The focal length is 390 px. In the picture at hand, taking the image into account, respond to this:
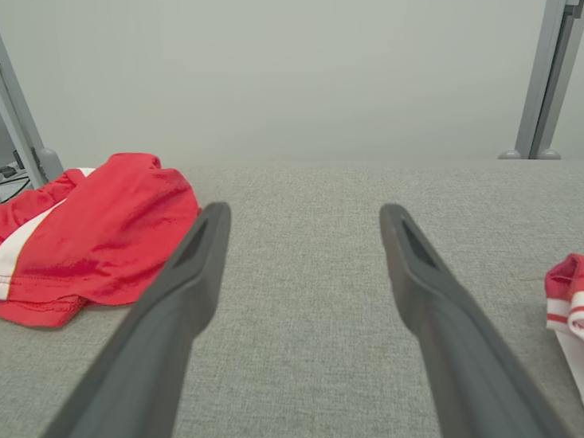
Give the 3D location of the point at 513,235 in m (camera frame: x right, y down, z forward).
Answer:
(0.171, 0.013, 0.290)

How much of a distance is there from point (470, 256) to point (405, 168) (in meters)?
0.16

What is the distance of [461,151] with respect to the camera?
69.5cm

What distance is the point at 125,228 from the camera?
0.30 metres

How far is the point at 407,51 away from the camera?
2.003 ft

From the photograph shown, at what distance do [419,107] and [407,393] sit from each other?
1.854 feet

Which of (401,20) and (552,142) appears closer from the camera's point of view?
(401,20)

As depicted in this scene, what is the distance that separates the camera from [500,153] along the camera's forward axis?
2.245 ft

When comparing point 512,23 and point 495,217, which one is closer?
point 495,217

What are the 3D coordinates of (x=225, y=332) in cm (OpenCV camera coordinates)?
(-4.0, 7.0, 25.0)

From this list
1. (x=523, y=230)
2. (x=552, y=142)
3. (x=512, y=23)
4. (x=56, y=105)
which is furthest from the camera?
(x=56, y=105)

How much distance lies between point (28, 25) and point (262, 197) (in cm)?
65.1

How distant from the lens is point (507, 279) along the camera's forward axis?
0.833ft

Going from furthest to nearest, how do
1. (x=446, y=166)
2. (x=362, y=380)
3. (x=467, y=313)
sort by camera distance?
(x=446, y=166) → (x=362, y=380) → (x=467, y=313)

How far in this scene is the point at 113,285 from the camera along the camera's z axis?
0.28 m

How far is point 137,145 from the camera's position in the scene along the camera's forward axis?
2.676ft

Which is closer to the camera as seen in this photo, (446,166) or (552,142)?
(446,166)

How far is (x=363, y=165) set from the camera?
0.42 meters

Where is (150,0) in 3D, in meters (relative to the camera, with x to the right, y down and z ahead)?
(-0.240, -0.369, 0.639)

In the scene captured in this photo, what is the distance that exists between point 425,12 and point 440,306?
0.63 m

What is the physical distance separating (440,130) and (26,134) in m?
0.89

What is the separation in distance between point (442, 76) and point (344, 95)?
16.9cm

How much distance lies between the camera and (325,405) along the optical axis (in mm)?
206
